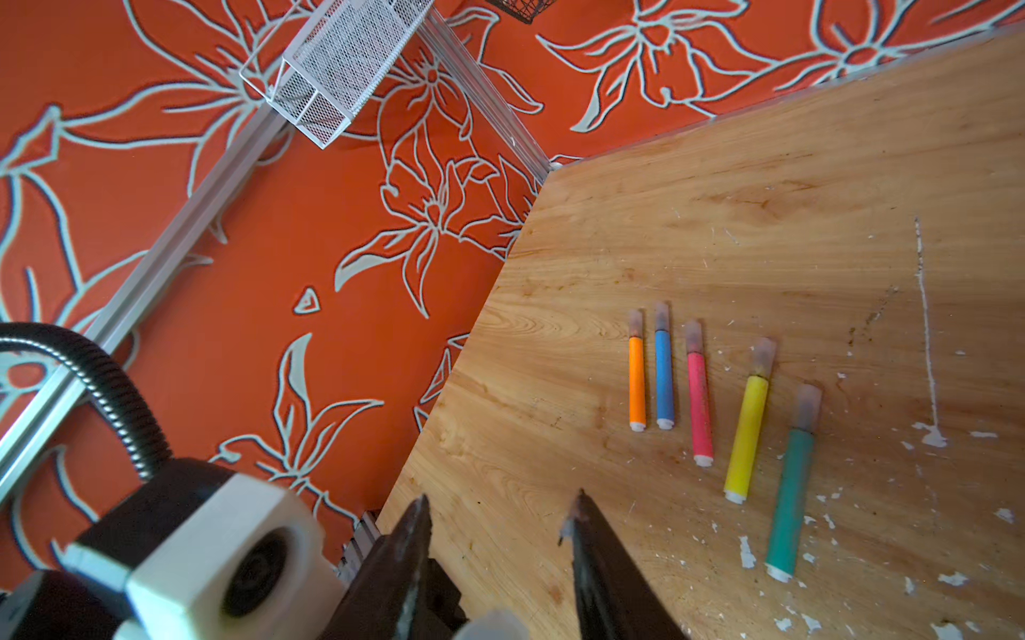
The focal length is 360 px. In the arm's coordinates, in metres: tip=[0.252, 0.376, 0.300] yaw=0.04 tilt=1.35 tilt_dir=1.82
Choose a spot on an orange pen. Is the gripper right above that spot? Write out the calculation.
Orange pen: at (638, 416)
Spot straight below the gripper: (786, 623)
Gap right in the image ~ -0.049 m
Gap up in the image ~ 0.155 m
Image right, in the arm's axes = (cos(yaw), sin(yaw)) = (cos(0.04), sin(0.04)) = (0.999, 0.040)
Image up, in the arm's axes = (-sin(yaw), cos(yaw)) = (-0.040, 0.999)
Move = gap right * image right + gap up * image up = -0.049 * (0.999, 0.040) + 0.155 * (-0.040, 0.999) = (-0.055, 0.153) m
New position = tip + move = (0.252, 0.376) + (-0.055, 0.153) = (0.197, 0.529) m
Distance to move = sqrt((-0.055)**2 + 0.153**2) = 0.163 m
Lined up (within 0.02 m)? 0.163 >= 0.02, so no
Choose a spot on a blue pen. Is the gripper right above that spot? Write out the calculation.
Blue pen: at (663, 345)
Spot straight below the gripper: (786, 623)
Gap right in the image ~ 0.000 m
Gap up in the image ~ 0.216 m
Image right, in the arm's axes = (cos(yaw), sin(yaw)) = (cos(0.04), sin(0.04)) = (0.999, 0.040)
Image up, in the arm's axes = (-sin(yaw), cos(yaw)) = (-0.040, 0.999)
Move = gap right * image right + gap up * image up = 0.000 * (0.999, 0.040) + 0.216 * (-0.040, 0.999) = (-0.009, 0.216) m
New position = tip + move = (0.252, 0.376) + (-0.009, 0.216) = (0.243, 0.592) m
Distance to move = sqrt((-0.009)**2 + 0.216**2) = 0.216 m
Lined up (within 0.02 m)? 0.216 >= 0.02, so no
